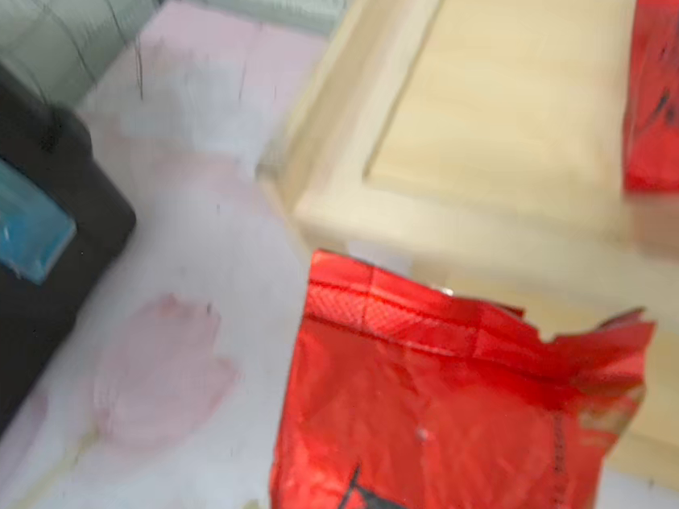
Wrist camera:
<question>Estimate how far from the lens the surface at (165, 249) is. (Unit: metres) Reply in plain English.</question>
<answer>0.471m or so.</answer>
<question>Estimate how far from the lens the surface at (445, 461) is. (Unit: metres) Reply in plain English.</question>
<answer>0.073m or so.</answer>
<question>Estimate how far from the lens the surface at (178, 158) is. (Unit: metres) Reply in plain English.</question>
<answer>0.516m or so.</answer>
